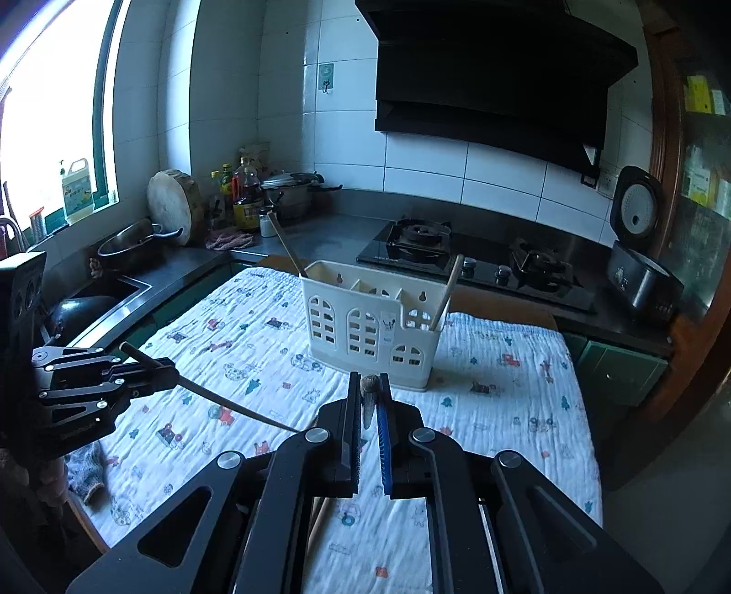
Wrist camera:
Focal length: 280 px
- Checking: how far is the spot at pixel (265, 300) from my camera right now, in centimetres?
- ~57.6 cm
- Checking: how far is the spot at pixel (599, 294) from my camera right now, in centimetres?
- ~72.4 cm
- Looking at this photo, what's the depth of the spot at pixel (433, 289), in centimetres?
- ~36.1 cm
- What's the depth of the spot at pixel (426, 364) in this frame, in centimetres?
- ~36.3 cm
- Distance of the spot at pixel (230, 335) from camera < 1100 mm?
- yes
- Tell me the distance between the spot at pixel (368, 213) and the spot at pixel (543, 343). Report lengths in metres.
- ~0.904 m
